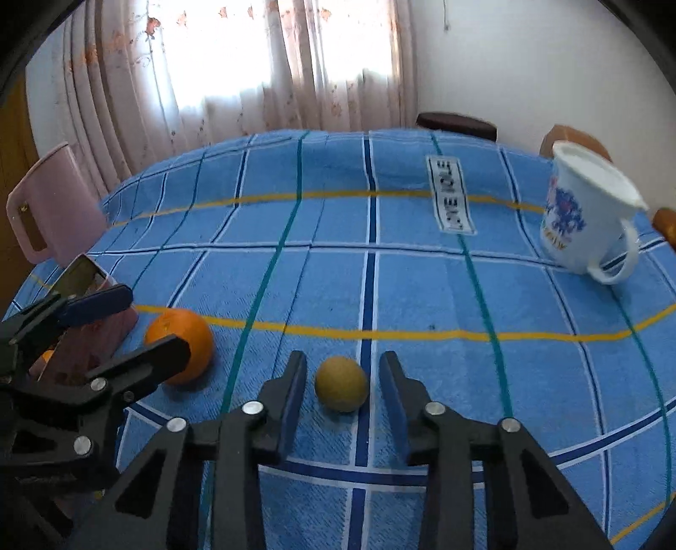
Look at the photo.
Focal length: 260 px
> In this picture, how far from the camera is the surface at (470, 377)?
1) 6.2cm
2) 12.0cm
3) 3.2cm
2)
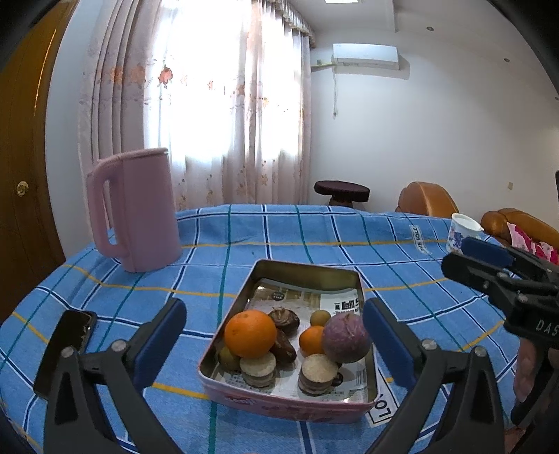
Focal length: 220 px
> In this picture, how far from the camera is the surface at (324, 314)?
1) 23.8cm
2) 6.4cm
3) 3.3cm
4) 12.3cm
1)
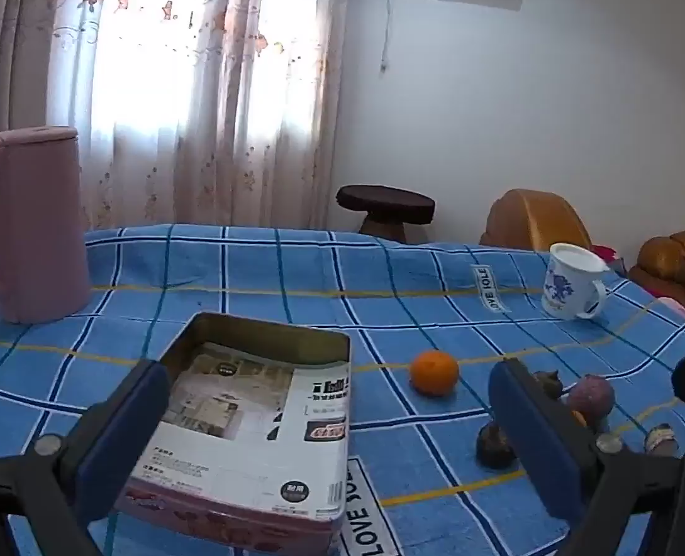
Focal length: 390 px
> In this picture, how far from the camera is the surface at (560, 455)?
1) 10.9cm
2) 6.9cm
2)
